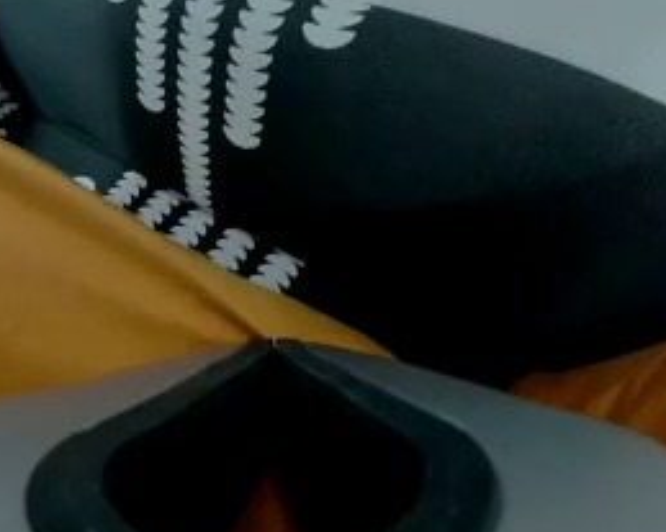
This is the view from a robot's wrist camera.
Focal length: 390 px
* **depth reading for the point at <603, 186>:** 27.7 cm
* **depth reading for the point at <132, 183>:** 53.2 cm
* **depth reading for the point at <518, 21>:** 25.4 cm
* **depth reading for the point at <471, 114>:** 28.2 cm
